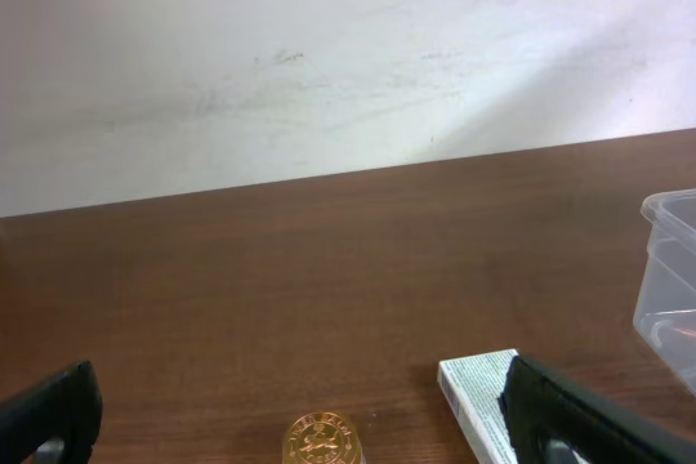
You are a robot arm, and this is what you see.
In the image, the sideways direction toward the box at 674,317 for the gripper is right.
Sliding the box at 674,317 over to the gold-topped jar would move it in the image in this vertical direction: down.
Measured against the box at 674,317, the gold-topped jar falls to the left in the image.
